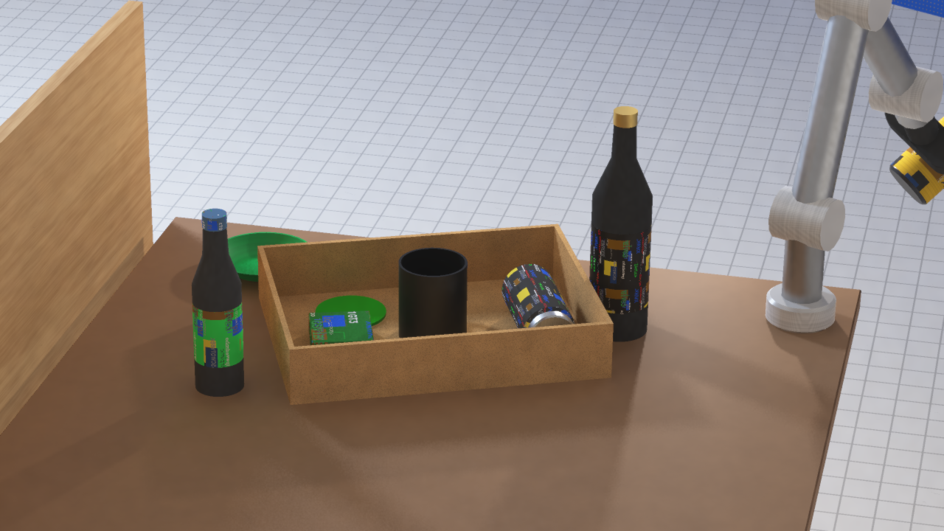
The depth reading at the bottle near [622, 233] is 3.37 meters.
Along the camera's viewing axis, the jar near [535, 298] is 3.39 meters out.
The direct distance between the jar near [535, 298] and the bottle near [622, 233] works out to 0.14 meters.
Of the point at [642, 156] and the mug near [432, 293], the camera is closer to the mug near [432, 293].
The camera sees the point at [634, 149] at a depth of 3.35 meters.
